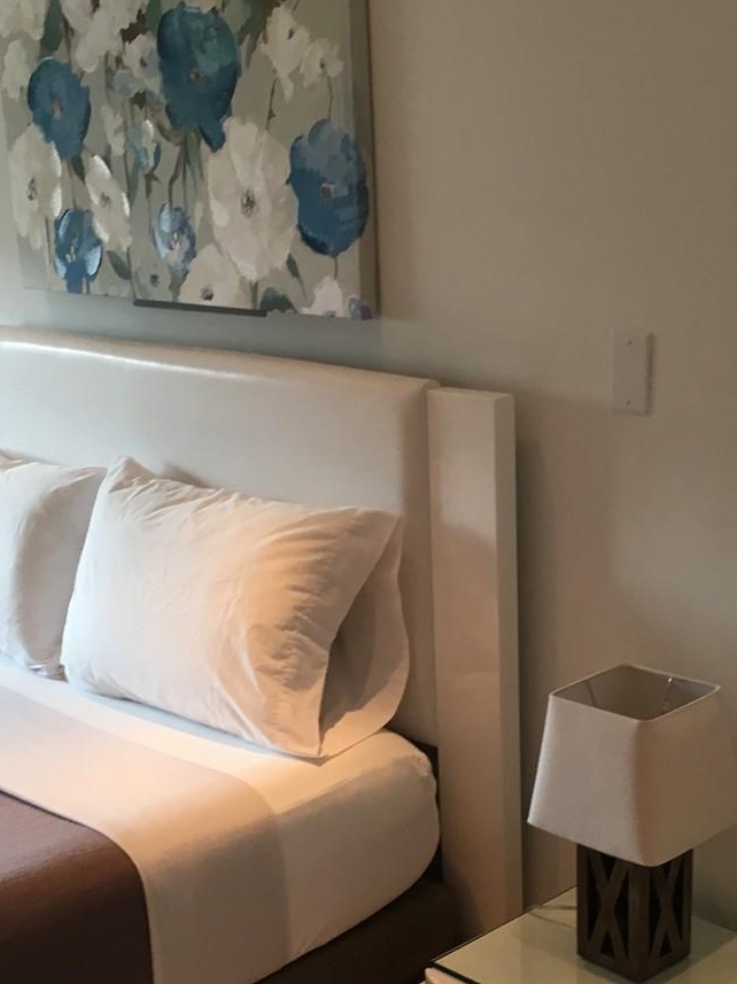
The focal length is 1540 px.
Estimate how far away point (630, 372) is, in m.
2.167
